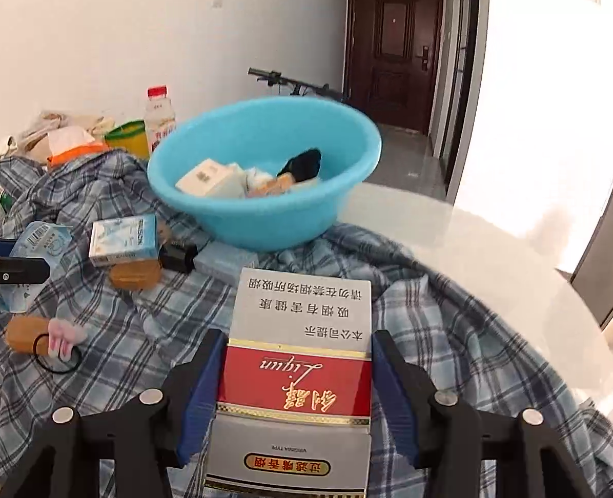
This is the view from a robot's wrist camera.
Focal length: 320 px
Between the pale blue pack at x=227, y=260 and point x=185, y=237, which is nearer the lens? Return JSON.

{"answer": "pale blue pack at x=227, y=260"}

what's the gap in depth from point x=233, y=354 to point x=127, y=346
(in cm) Round it. Return JSON.

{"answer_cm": 16}

Give a pixel on the plaid cloth, and its distance along the optical axis in cm. Return JSON.

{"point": [450, 322], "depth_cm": 30}

Is the camera closer to point x=245, y=80 than to point x=431, y=83? Return JSON.

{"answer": true}

At which pixel can you see a blue plastic basin, and how far away, in cm? Return JSON.

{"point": [263, 178], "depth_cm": 44}

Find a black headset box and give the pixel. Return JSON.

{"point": null}

